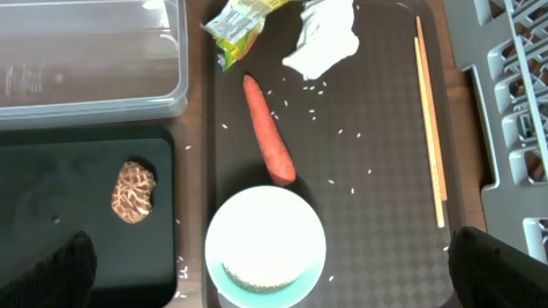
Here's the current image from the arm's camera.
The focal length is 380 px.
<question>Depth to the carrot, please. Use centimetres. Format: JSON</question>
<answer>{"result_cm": 42.6}</answer>
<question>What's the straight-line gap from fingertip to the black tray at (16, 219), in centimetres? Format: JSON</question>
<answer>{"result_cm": 41.4}</answer>
